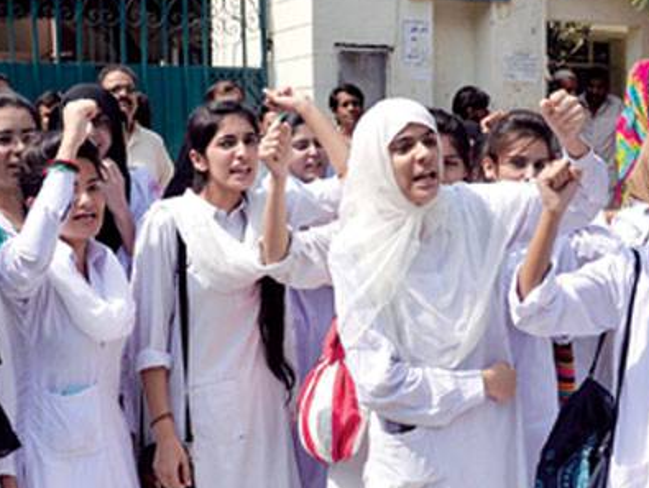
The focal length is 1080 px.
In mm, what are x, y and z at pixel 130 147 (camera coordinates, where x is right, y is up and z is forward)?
(-934, 467, 5205)

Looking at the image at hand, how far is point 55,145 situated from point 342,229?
763 millimetres

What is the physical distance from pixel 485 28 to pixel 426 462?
5934 millimetres

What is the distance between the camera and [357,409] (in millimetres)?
2779

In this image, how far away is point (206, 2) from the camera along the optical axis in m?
7.43

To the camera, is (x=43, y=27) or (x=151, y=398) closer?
(x=151, y=398)

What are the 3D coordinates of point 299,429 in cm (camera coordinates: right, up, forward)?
(-7, -50, 288)

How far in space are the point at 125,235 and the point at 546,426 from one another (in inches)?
54.0

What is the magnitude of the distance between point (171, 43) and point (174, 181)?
217 inches

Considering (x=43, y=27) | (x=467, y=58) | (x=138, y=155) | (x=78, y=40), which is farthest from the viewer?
(x=43, y=27)

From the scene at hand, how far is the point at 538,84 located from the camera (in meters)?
8.23

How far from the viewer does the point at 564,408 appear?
107 inches

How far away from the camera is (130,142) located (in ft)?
17.0

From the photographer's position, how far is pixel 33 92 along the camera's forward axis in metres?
6.81

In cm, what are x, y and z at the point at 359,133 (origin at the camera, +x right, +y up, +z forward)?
(9, 27, 271)

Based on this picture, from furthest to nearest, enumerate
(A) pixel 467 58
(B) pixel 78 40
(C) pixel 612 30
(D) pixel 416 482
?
1. (C) pixel 612 30
2. (A) pixel 467 58
3. (B) pixel 78 40
4. (D) pixel 416 482

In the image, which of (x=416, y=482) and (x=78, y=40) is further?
(x=78, y=40)

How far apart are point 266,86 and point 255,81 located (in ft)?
0.29

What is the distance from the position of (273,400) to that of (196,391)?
24cm

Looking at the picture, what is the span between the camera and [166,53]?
7.14 metres

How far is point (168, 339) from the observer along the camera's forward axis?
2.91 metres

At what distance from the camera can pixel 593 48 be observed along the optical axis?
37.3ft

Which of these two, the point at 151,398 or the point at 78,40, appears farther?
the point at 78,40
